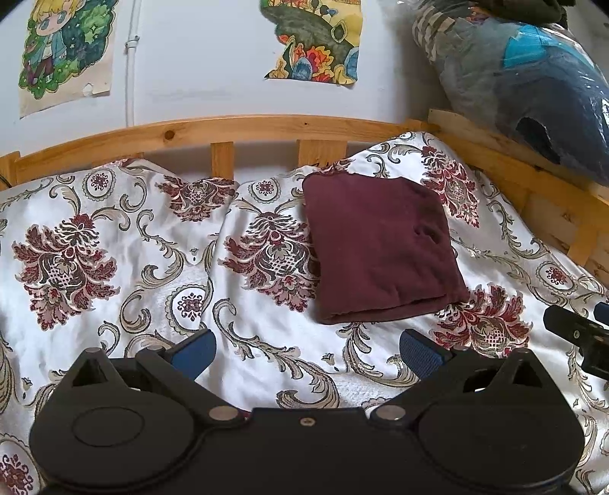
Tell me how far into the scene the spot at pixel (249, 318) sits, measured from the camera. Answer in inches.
12.6
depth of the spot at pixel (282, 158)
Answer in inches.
23.7
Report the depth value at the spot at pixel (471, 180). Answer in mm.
531
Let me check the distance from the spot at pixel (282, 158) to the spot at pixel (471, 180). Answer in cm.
42.4
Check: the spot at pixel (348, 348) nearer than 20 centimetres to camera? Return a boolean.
false
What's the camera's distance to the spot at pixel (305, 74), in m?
0.561
